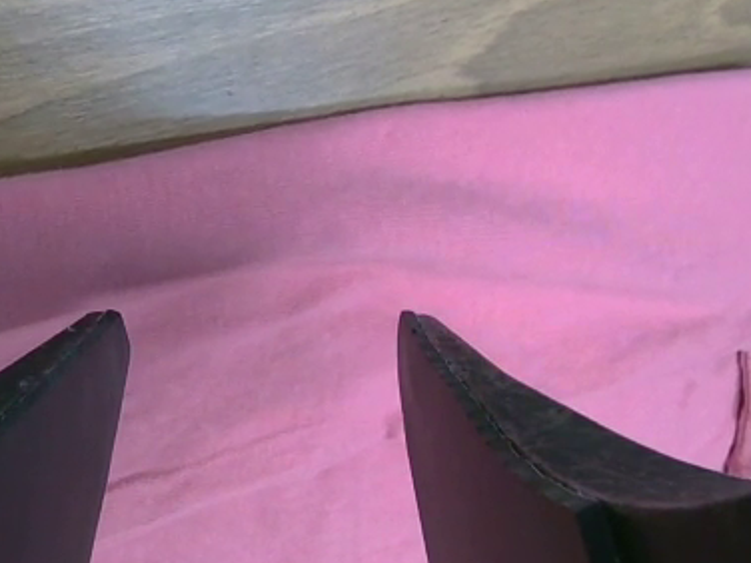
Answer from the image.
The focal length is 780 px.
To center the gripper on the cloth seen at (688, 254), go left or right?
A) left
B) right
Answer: B) right
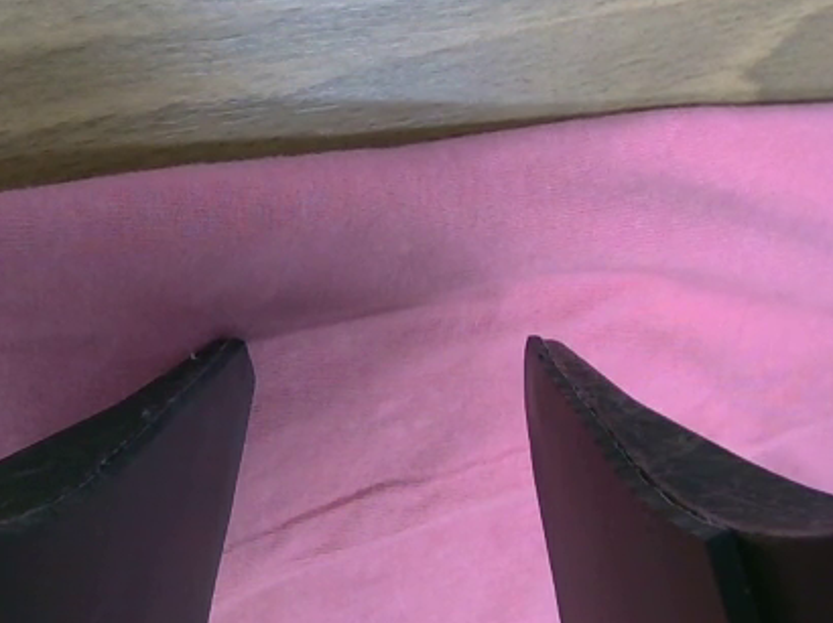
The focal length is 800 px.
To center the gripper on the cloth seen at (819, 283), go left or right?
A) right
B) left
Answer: A) right
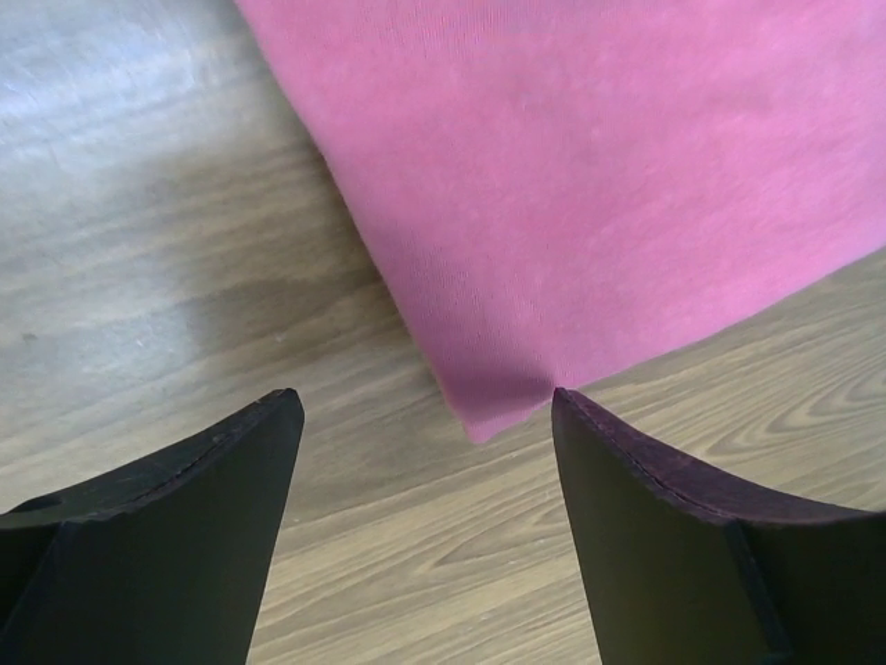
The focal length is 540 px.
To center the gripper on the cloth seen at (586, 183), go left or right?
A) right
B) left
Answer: A) right
